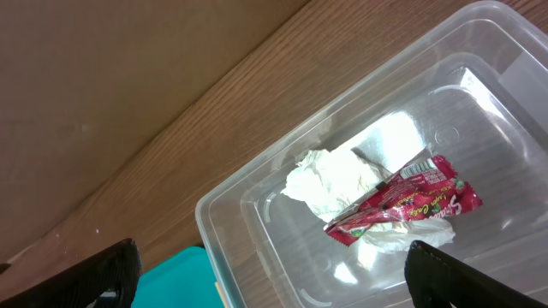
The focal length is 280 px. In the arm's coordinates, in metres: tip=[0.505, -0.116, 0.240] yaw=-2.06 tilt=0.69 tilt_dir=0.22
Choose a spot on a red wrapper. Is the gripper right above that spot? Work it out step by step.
Red wrapper: pixel (425, 193)
Going straight down, the gripper lands at: (366, 203)
Error right in the picture ≈ 0.050 m
Error up in the picture ≈ 0.011 m
Picture right, in the arm's axes = (cos(yaw), sin(yaw)) = (cos(-2.06), sin(-2.06)) = (-0.470, -0.883)
Picture up, in the arm's axes = (-sin(yaw), cos(yaw)) = (0.883, -0.470)
Move = error right · picture right + error up · picture up = 0.050 · (-0.470, -0.883) + 0.011 · (0.883, -0.470) = (-0.014, -0.049) m
Target = tip + move = (0.505, -0.116) + (-0.014, -0.049) = (0.491, -0.165) m
Distance to move = √((-0.014)² + (-0.049)²) = 0.051 m
Lined up (within 0.02 m)? 0.051 ≥ 0.02, so no
